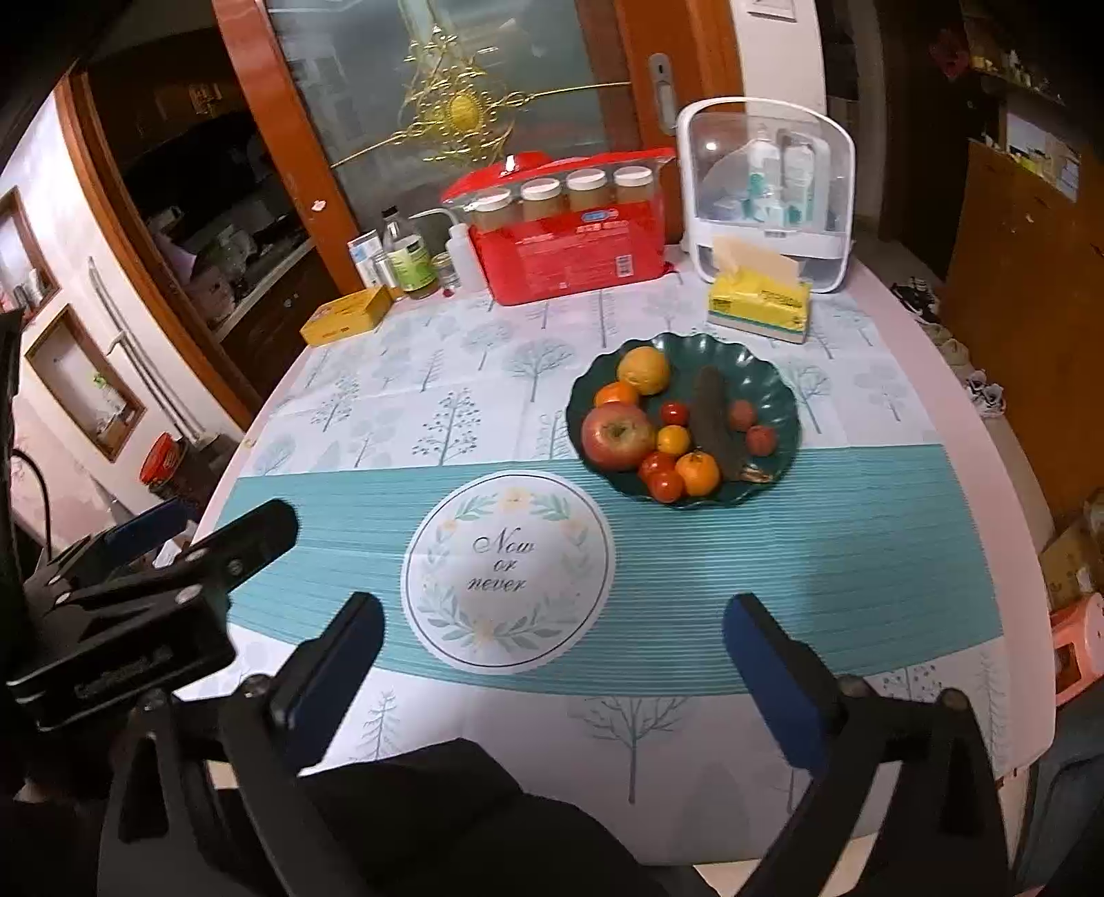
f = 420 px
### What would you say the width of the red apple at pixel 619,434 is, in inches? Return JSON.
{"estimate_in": 2.6}

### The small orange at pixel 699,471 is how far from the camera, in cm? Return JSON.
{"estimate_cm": 34.2}

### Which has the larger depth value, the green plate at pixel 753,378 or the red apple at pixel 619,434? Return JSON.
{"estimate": "green plate"}

